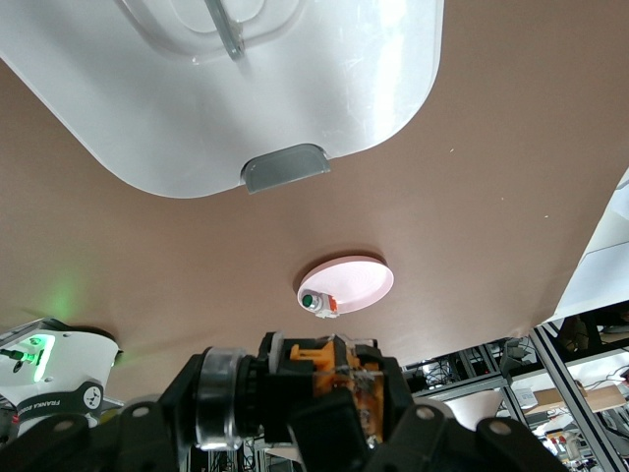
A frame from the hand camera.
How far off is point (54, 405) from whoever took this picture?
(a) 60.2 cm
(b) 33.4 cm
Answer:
a
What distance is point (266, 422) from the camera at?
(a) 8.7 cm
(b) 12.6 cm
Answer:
b
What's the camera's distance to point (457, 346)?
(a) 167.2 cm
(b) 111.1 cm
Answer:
b
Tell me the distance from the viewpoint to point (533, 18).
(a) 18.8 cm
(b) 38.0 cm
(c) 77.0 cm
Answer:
b
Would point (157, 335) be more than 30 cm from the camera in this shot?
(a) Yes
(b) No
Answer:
a
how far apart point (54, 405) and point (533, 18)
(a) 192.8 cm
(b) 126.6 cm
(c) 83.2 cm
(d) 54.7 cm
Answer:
c
